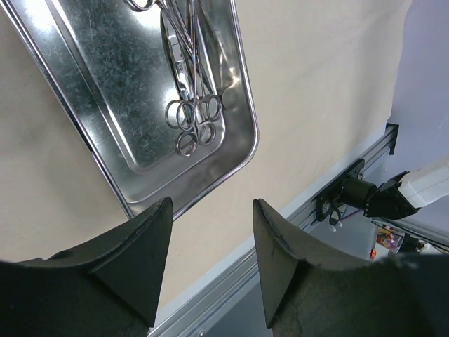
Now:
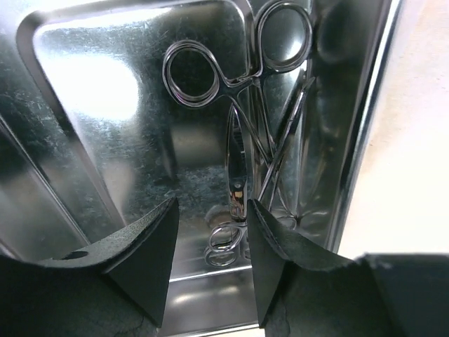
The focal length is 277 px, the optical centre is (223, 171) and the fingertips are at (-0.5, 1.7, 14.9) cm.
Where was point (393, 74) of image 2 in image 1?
out of view
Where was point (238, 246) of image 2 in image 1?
[194, 129]
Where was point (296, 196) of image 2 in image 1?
[211, 75]
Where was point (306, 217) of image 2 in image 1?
[223, 93]
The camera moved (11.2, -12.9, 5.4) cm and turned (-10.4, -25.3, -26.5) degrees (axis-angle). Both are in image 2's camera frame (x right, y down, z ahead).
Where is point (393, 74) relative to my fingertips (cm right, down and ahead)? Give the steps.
Match in image 1: out of view, so can't triangulate
Estimated depth ≈ 13.2 cm
Right of the camera ≈ 8.3 cm
Down from the camera ≈ -4.7 cm
From the fingertips = (right, down, depth) - fingertips = (8.3, -4.7, 13.2) - (-0.5, 1.7, 14.9) = (8.8, -6.4, -1.7) cm
Would closing now pinch that exact spot? no
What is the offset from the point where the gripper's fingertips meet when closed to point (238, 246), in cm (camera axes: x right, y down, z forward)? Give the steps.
Match in image 1: (194, 129)
Lens distortion: small
With the camera's turn undone = (194, 129) rotated by (10.4, 25.3, 26.5) degrees = (356, 92)
Disparity in y = 92 - 246 = -154 px
Pixels from centre = 92 - 171 = -79 px
Depth = (focal length × move down - pixels from centre × move ahead) / disparity = (277 × (-12.9) - (-79) × 5.4) / (-154) = (-3573.3 - (-426.6)) / (-154) = -3146.7 / (-154) = 20.4 cm
Right of the camera = (x - centre x) × depth / focal length = (238 - 223) × 20.4 / 277 = 1.1 cm
Down from the camera = (y - centre y) × depth / focal length = (246 - 171) × 20.4 / 277 = 5.5 cm
From the fingertips = (right, down, depth) - fingertips = (1.1, 5.5, 20.4) - (-0.5, 1.7, 14.9) = (1.6, 3.8, 5.5) cm
Would closing now pinch that exact spot? no
